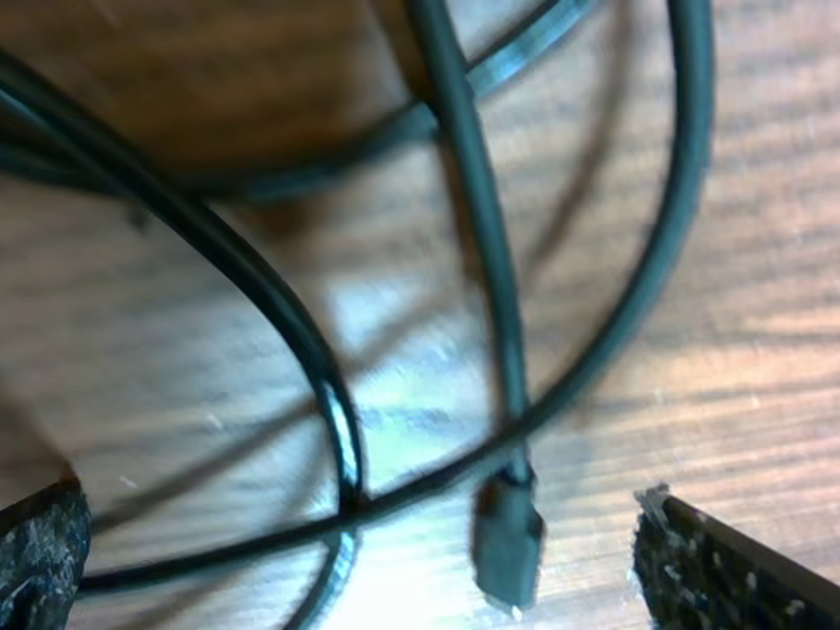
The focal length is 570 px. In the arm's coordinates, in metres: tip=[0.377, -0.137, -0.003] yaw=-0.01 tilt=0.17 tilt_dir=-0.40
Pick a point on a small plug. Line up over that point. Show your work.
Small plug: pixel (508, 518)
Where the gripper would land: (355, 482)
Gap right in the image ≈ 0.030 m
Gap up in the image ≈ -0.014 m
Image right, in the arm's axes = (cos(yaw), sin(yaw)) = (cos(-0.01), sin(-0.01)) = (1.000, -0.010)
Image up, in the arm's axes = (-sin(yaw), cos(yaw)) = (0.010, 1.000)
Move = gap right · image right + gap up · image up = 0.030 · (1.000, -0.010) + (-0.014) · (0.010, 1.000) = (0.030, -0.014) m
Target = tip + move = (0.377, -0.137) + (0.030, -0.014) = (0.407, -0.151) m
Distance to move = √(0.030² + (-0.014)²) = 0.033 m
Lined up already (within 0.02 m)? 0.033 ≥ 0.02, so no
